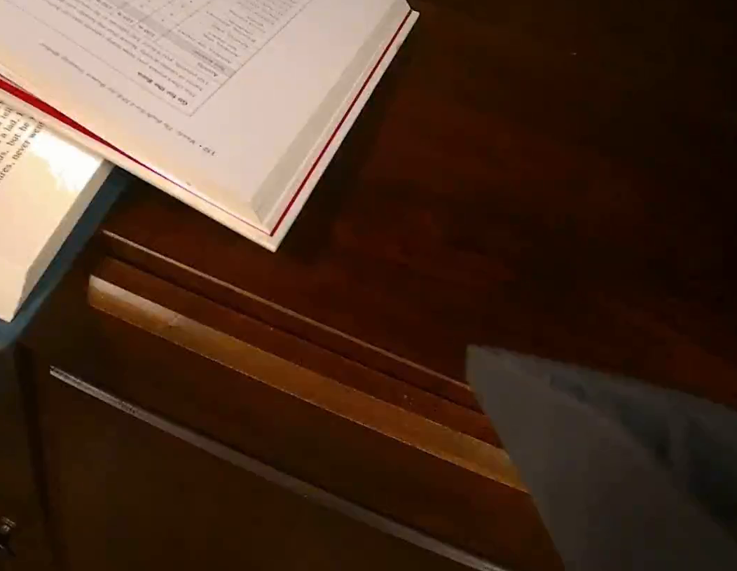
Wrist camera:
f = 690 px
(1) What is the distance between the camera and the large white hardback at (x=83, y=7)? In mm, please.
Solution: around 254 mm
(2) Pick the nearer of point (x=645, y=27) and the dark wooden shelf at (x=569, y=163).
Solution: the dark wooden shelf at (x=569, y=163)
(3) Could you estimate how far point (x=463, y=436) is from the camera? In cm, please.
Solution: around 25.0 cm
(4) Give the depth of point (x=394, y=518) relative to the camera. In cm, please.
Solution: around 29.1 cm
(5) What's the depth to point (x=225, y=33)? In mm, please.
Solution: around 284 mm
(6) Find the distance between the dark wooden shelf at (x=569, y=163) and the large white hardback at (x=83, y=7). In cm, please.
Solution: around 24.7 cm
